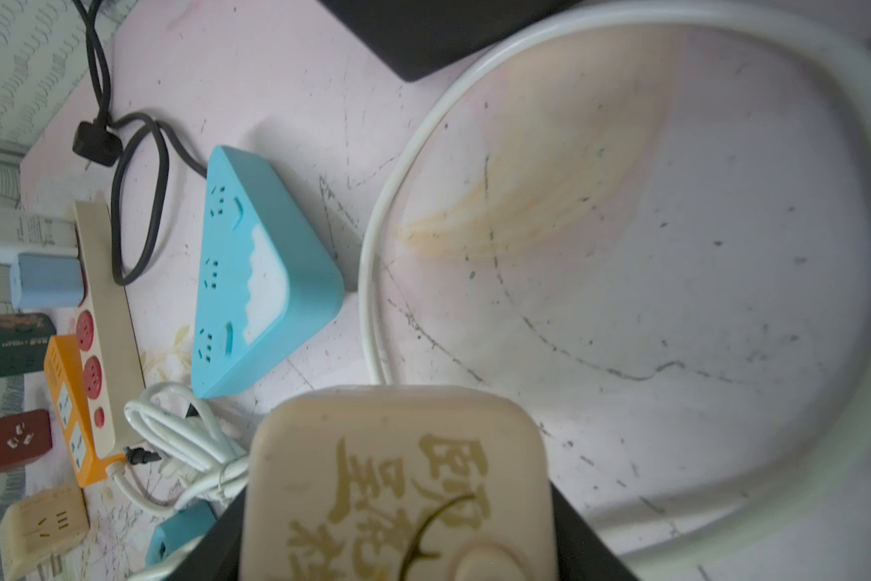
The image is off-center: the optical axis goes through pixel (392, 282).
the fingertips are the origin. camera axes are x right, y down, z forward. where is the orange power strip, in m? (-0.354, 0.035, 0.261)
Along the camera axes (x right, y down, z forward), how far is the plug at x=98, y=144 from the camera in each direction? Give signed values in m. (-0.303, -0.126, 0.342)
